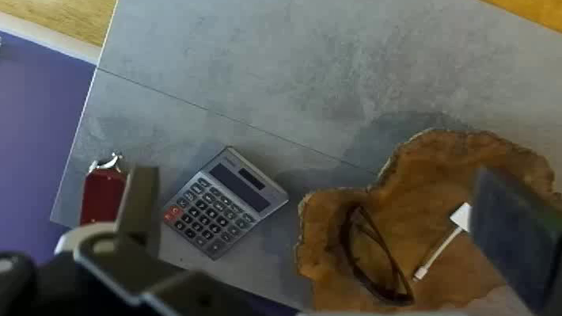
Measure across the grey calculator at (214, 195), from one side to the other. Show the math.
Actual span ≈ 9.9 cm
Opposite edges: (194, 175), (249, 231)
Apparent span = sqrt((249 - 194)^2 + (231 - 175)^2) = 78 px
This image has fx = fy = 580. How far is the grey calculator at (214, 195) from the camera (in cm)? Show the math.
Distance from the camera = focal length * actual span / apparent span = 580 * 9.9 / 78 = 73.6 cm
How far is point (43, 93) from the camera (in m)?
1.184
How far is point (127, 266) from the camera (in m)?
0.111
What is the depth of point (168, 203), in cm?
71.3
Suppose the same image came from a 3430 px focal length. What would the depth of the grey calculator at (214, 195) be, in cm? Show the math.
Distance from the camera = focal length * actual span / apparent span = 3430 * 9.9 / 78 = 435.3 cm
